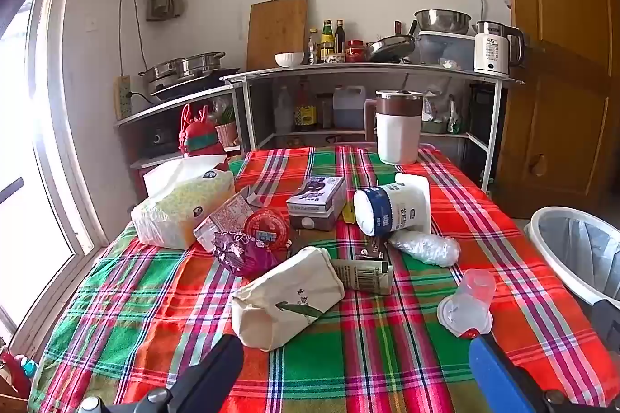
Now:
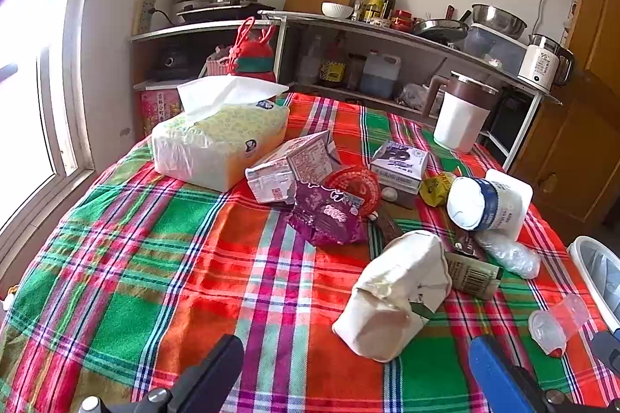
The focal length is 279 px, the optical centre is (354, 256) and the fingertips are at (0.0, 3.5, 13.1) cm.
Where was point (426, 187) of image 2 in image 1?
[349, 208]
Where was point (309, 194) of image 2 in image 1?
[221, 240]
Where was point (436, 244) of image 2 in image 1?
[316, 255]
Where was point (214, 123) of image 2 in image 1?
[170, 200]
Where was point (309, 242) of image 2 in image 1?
[236, 275]
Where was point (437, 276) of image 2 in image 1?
[323, 281]
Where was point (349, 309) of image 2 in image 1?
[233, 313]
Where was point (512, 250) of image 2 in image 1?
[422, 243]
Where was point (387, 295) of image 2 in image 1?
[247, 298]
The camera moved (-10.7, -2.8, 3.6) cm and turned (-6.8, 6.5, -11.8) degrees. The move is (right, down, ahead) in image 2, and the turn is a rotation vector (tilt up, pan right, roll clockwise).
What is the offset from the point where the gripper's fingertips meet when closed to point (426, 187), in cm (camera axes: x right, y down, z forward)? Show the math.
Same point in image 1: (349, 208)
Lens distortion: small
With the camera's turn undone = (349, 208) rotated by (6.8, -6.5, 11.8) degrees = (331, 169)
Shift in x = 331 - 426 = -95 px
Pixels from centre = 331 - 354 = -23 px
Depth = (focal length × move right - pixels from centre × move ahead) / shift = (279 × (-10.7) - (-23) × 3.6) / (-95) = (-2985.3 - (-82.8)) / (-95) = -2902.5 / (-95) = 30.6 cm
Right of the camera ≈ 8.2 cm
Down from the camera ≈ -7.9 cm
From the fingertips = (right, down, depth) - fingertips = (8.2, -7.9, 30.6) - (0.0, 3.5, 13.1) = (8.2, -11.4, 17.5) cm
Would the fingertips close on that exact spot? no
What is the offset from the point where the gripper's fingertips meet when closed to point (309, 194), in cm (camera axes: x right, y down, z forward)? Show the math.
Same point in image 1: (221, 240)
Lens distortion: too large to triangulate
Depth ≈ 17.7 cm
Right of the camera ≈ -3.0 cm
Down from the camera ≈ -4.1 cm
From the fingertips = (right, down, depth) - fingertips = (-3.0, -4.1, 17.7) - (0.0, 3.5, 13.1) = (-3.0, -7.6, 4.6) cm
Would the fingertips close on that exact spot? no
